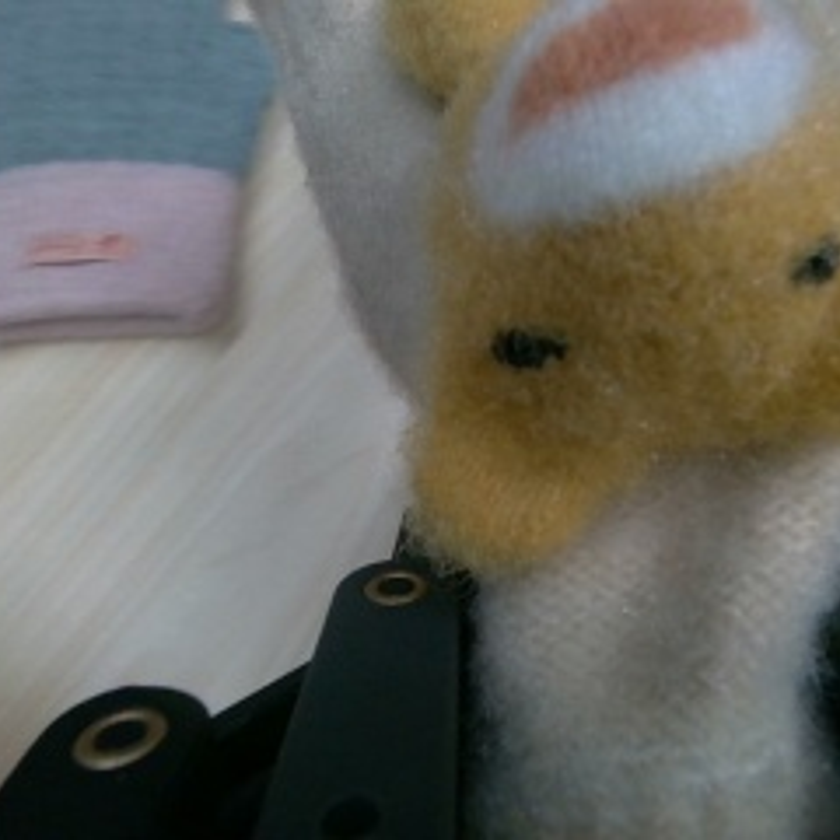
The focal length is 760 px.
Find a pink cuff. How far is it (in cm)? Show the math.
Position in the image: (99, 239)
Endpoints: (94, 166), (101, 337)
Size in the image = sqrt((101 - 94)**2 + (337 - 166)**2) = 171 px
Physical size ~ 5.5 cm
Distance = focal length * physical size / size in the image = 760 * 5.5 / 171 = 24.4 cm
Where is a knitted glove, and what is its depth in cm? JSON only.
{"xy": [120, 82], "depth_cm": 25.2}
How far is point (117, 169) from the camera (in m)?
0.24
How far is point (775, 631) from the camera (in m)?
0.07
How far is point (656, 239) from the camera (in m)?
0.06
